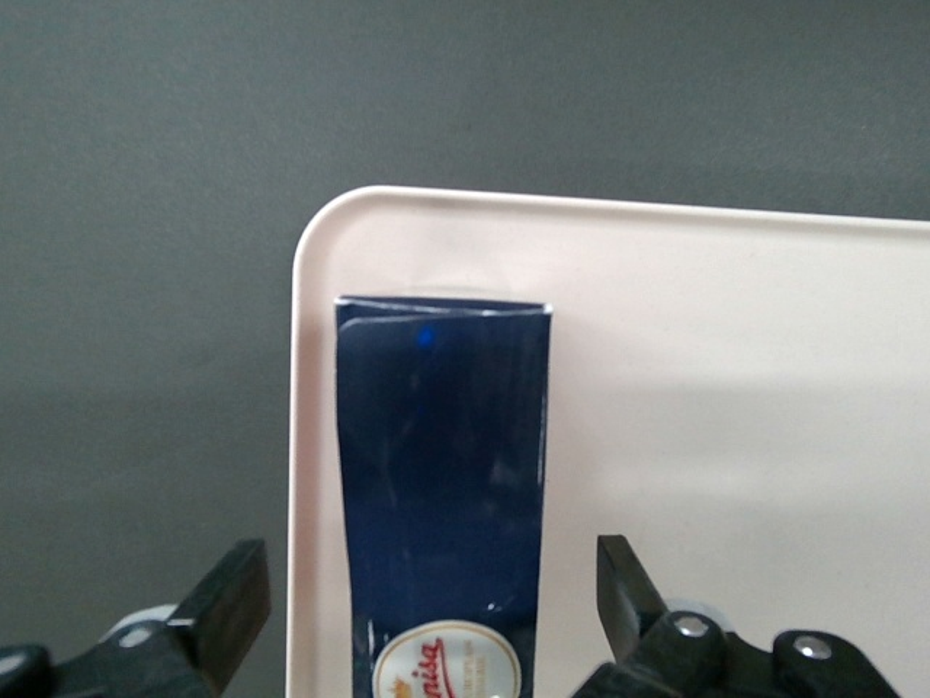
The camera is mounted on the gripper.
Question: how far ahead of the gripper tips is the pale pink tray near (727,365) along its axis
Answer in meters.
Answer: ~0.073 m

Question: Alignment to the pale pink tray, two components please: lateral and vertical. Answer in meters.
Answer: right 0.118 m and up 0.037 m

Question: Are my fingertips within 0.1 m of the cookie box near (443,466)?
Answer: yep

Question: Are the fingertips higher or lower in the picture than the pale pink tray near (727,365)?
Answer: lower

